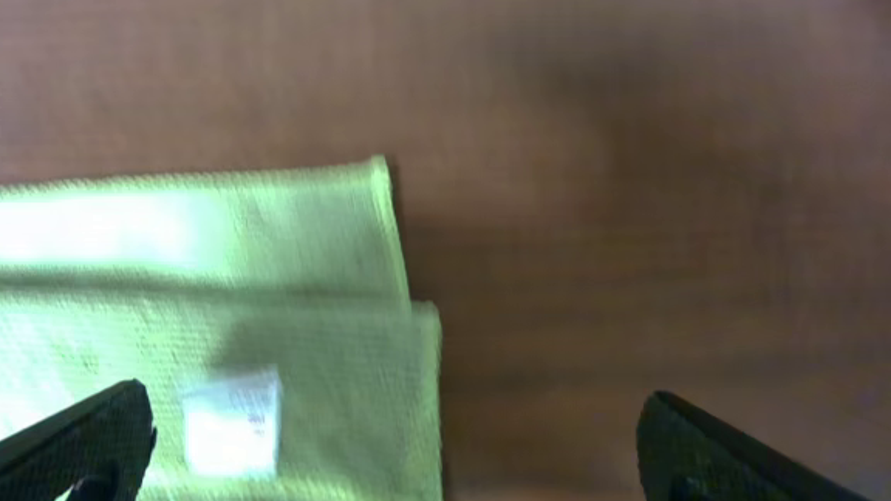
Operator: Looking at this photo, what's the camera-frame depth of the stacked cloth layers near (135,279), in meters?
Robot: Approx. 0.148 m
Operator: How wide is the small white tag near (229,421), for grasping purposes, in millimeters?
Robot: Approx. 26 mm
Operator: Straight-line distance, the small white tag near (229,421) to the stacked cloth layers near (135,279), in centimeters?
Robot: Approx. 5.1 cm
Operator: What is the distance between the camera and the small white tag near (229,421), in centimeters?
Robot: Approx. 13.5 cm
